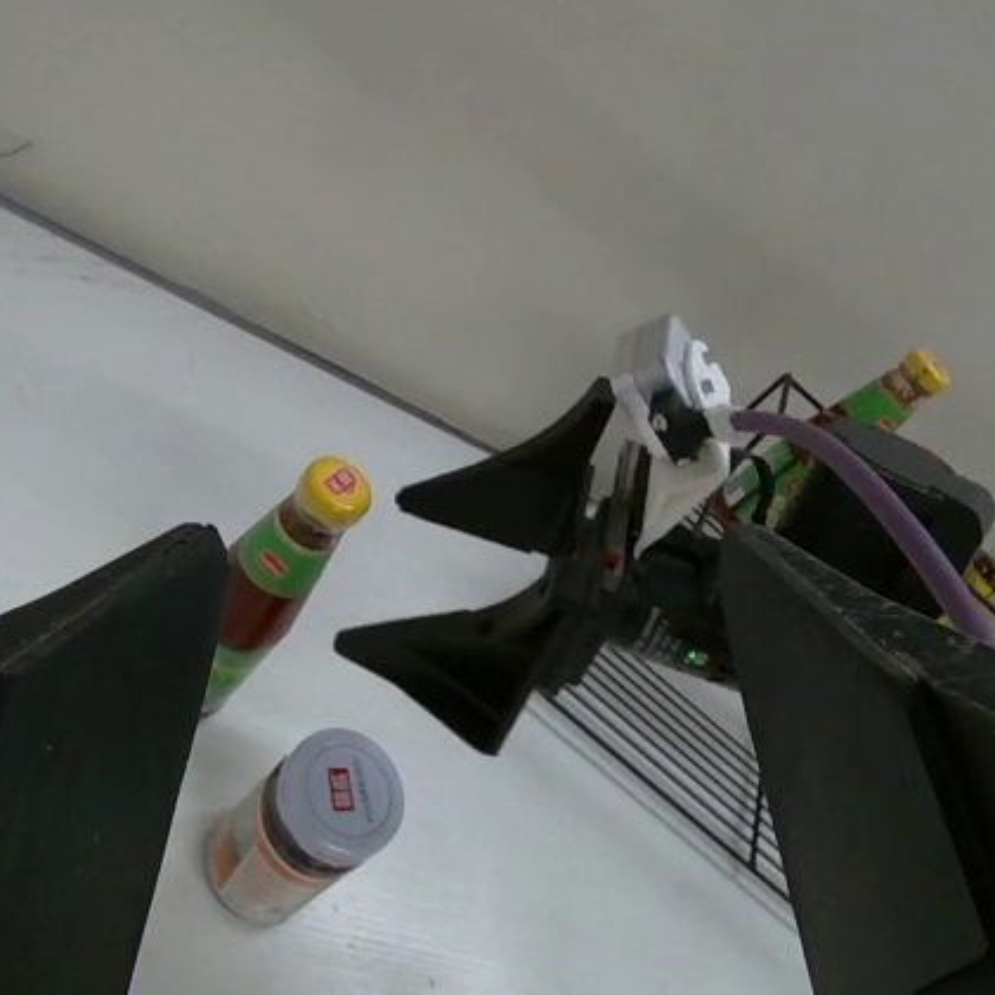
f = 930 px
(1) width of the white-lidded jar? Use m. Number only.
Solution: 0.055
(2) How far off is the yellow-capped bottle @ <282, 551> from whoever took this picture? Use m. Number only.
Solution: 0.421
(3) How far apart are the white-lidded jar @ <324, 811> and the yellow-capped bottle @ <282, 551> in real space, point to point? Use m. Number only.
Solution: 0.117
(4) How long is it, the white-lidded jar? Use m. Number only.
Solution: 0.104
